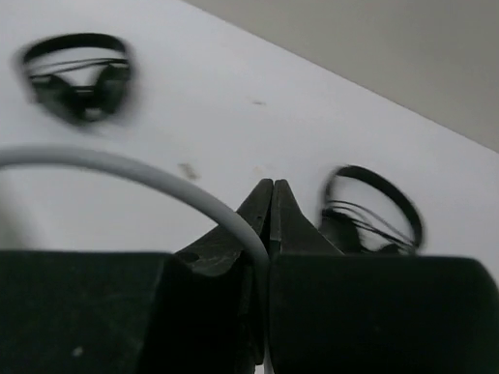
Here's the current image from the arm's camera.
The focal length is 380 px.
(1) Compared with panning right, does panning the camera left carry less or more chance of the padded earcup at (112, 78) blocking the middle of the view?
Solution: more
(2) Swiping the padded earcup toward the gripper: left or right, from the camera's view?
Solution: right
